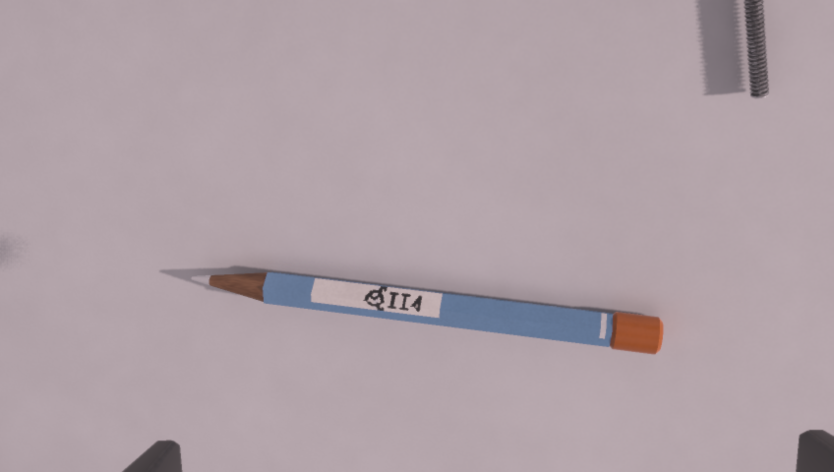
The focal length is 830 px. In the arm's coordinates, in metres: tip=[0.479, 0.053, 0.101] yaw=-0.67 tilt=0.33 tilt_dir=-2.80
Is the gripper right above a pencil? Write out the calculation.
Pencil: at (448, 310)
Where the gripper would land: (524, 196)
Offset right in the image: about -0.018 m
Offset up in the image: about -0.031 m
Image right, in the arm's axes = (cos(yaw), sin(yaw)) = (cos(-0.67), sin(-0.67)) = (0.784, -0.621)
Image up, in the arm's axes = (-sin(yaw), cos(yaw)) = (0.621, 0.784)
Move = offset right * image right + offset up * image up = -0.018 * (0.784, -0.621) + (-0.031) * (0.621, 0.784) = (-0.033, -0.013) m
New position = tip + move = (0.479, 0.053) + (-0.033, -0.013) = (0.446, 0.040) m
Distance to move = sqrt((-0.033)^2 + (-0.013)^2) = 0.035 m
Lined up (within 0.02 m)? 0.035 >= 0.02, so no
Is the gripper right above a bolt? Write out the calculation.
Bolt: at (756, 48)
Where the gripper would land: (524, 196)
Offset right in the image: about 0.047 m
Offset up in the image: about 0.039 m
Image right, in the arm's axes = (cos(yaw), sin(yaw)) = (cos(-0.67), sin(-0.67)) = (0.784, -0.621)
Image up, in the arm's axes = (-sin(yaw), cos(yaw)) = (0.621, 0.784)
Move = offset right * image right + offset up * image up = 0.047 * (0.784, -0.621) + 0.039 * (0.621, 0.784) = (0.061, 0.001) m
New position = tip + move = (0.479, 0.053) + (0.061, 0.001) = (0.540, 0.054) m
Distance to move = sqrt(0.061^2 + 0.001^2) = 0.061 m
Lined up (within 0.02 m)? 0.061 >= 0.02, so no
